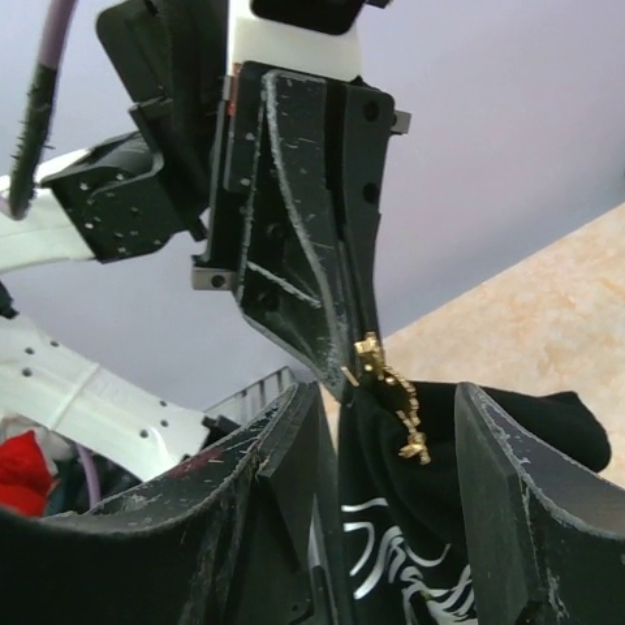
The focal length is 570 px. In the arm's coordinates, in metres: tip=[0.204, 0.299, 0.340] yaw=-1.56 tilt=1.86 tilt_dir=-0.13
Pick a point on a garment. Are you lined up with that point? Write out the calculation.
Garment: pixel (400, 495)
Going straight down, the gripper lands at: (441, 494)
Offset right in the image ≈ -0.013 m
Offset up in the image ≈ 0.003 m
Image right, in the arm's axes = (cos(yaw), sin(yaw)) = (cos(-1.56), sin(-1.56)) = (0.011, -1.000)
Image up, in the arm's axes = (-sin(yaw), cos(yaw)) = (1.000, 0.011)
Move = offset right × image right + offset up × image up = -0.013 × (0.011, -1.000) + 0.003 × (1.000, 0.011) = (0.003, 0.013) m
Target = tip + move = (0.204, 0.299) + (0.003, 0.013) = (0.207, 0.312) m
Length of the move = √(0.003² + 0.013²) = 0.013 m
Lined up (within 0.02 m)? 0.013 < 0.02, so yes
